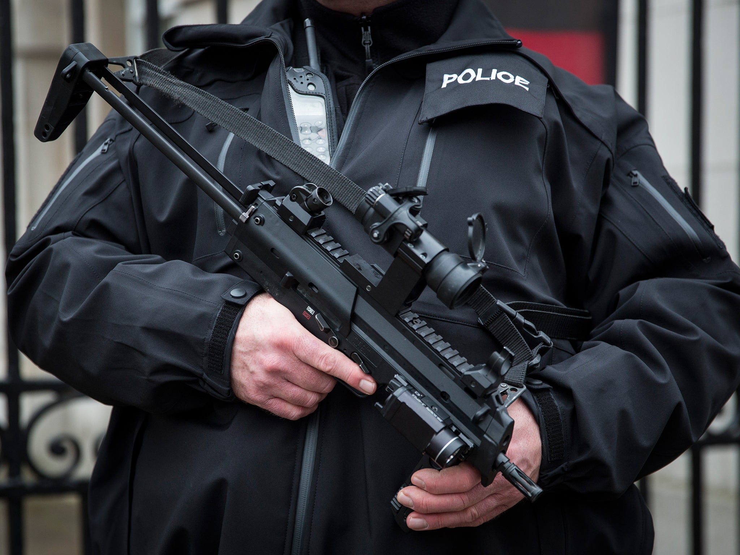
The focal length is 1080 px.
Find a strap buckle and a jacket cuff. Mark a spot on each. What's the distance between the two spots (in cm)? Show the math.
Strap buckle: pixel (521, 326), depth ≈ 106.3 cm
Jacket cuff: pixel (225, 339), depth ≈ 106.2 cm
Difference across the image ≈ 29.2 cm
Depth difference = 106.3 − 106.2 = 0.1 cm
Distance = √(difference across the image² + depth difference²) = √(29.2² + 0.1²) = 29.2 cm
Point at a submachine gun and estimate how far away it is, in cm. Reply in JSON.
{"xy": [342, 280], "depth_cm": 105.4}
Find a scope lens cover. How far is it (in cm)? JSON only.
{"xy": [476, 237], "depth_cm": 98.2}
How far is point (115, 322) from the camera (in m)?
1.090
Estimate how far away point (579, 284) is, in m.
1.229
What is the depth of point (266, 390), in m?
1.057
